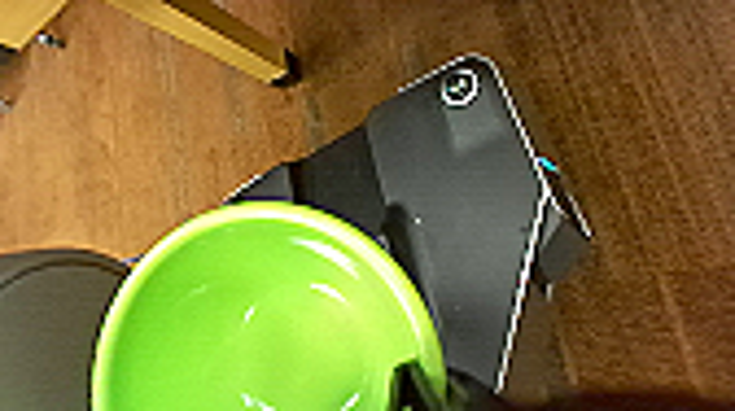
Say how far the spot at <185, 277> is from the spot at <238, 137>. Answer in cm. Round it. Answer in JSON.
=> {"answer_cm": 112}
the camera and the spot at <164, 85> less than 200cm apart? Answer in JSON.
=> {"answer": true}
Give me the depth of the spot at <185, 277>. Answer in cm. Round it. Answer in JSON.
=> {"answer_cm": 19}
Which of the spot at <111, 181> and the spot at <369, 94> is at the greater distance from the camera? Answer in JSON.
=> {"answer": "spot at <111, 181>"}
